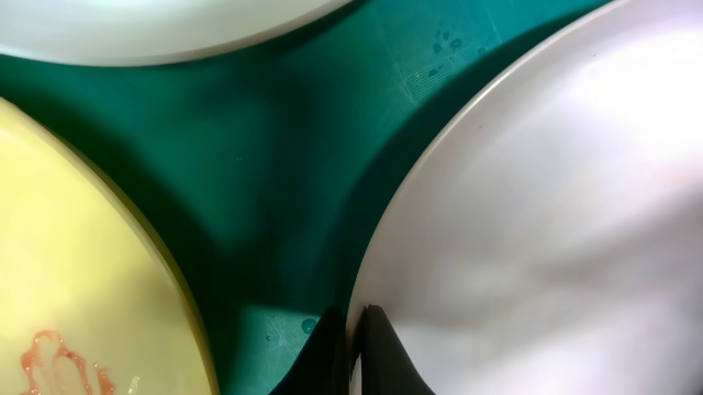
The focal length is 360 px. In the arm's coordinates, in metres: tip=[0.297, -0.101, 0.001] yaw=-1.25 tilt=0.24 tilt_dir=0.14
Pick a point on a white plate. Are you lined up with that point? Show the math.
White plate: pixel (77, 32)
Spot straight below the gripper: (349, 309)
Gap right in the picture ≈ -0.060 m
Gap up in the picture ≈ 0.072 m
Picture right, in the arm's axes = (cos(yaw), sin(yaw)) = (cos(-1.25), sin(-1.25)) = (0.315, -0.949)
Picture up, in the arm's axes = (-sin(yaw), cos(yaw)) = (0.949, 0.315)
Move = gap right × picture right + gap up × picture up = -0.060 × (0.315, -0.949) + 0.072 × (0.949, 0.315) = (0.049, 0.080) m
Target = tip + move = (0.297, -0.101) + (0.049, 0.080) = (0.346, -0.021) m
Distance to move = √(0.049² + 0.080²) = 0.094 m
Lined up (within 0.02 m)? 0.094 ≥ 0.02, so no
